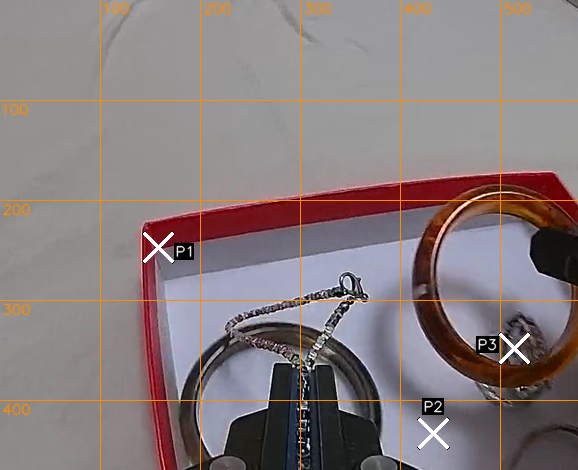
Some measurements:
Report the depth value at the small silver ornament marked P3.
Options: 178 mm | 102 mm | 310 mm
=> 178 mm
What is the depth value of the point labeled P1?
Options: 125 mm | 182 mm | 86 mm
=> 182 mm
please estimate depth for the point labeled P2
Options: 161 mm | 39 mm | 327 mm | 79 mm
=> 161 mm
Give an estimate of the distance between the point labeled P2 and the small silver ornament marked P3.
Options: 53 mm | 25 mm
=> 53 mm
